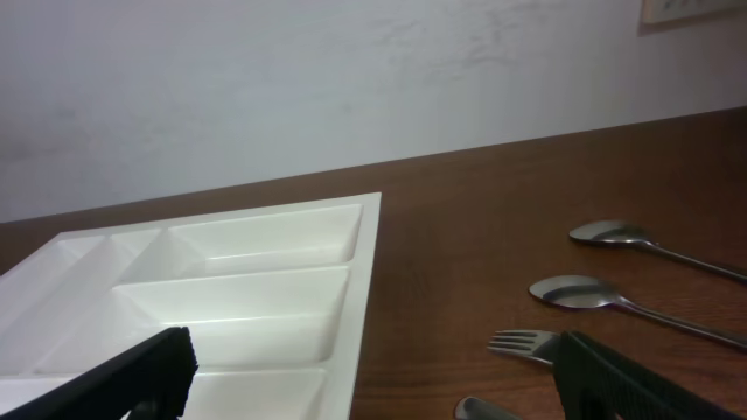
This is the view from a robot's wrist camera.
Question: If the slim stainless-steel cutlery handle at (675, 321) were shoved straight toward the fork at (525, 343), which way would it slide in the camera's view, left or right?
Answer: left

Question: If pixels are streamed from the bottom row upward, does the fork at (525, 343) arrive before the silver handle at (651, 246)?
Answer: yes

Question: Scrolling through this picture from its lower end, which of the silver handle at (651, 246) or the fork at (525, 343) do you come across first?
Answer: the fork

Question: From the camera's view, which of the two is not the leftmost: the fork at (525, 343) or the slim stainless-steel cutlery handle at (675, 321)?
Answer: the slim stainless-steel cutlery handle

